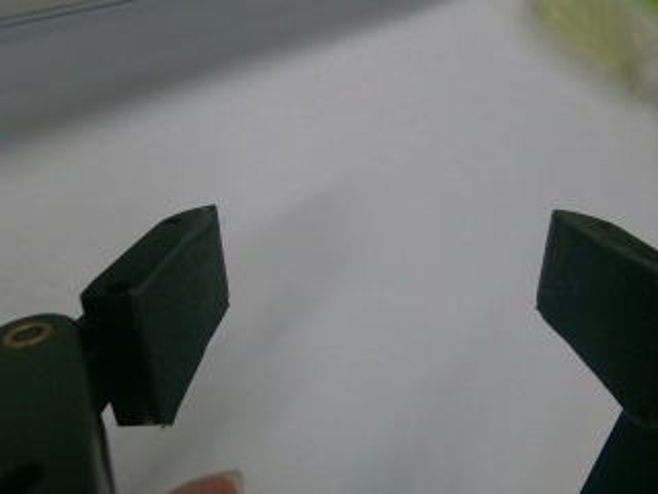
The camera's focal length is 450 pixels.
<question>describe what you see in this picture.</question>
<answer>two dark gripper jaws are spread open over a mostly bare, pale surface, with a blurry yellow-green item in the top right corner and a fingertip peeking in at the bottom.</answer>
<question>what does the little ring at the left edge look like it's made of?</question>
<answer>it looks like a brass-coloured metal.</answer>
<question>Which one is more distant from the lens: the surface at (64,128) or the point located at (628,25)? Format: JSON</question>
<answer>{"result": "point located at (628,25)"}</answer>
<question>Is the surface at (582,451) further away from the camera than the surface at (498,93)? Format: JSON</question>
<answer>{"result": false}</answer>
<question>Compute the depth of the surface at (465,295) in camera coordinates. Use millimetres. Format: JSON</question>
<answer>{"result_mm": 188}</answer>
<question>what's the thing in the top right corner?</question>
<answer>something blurry, yellow-green and see-through</answer>
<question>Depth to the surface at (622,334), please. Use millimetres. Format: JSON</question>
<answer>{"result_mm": 80}</answer>
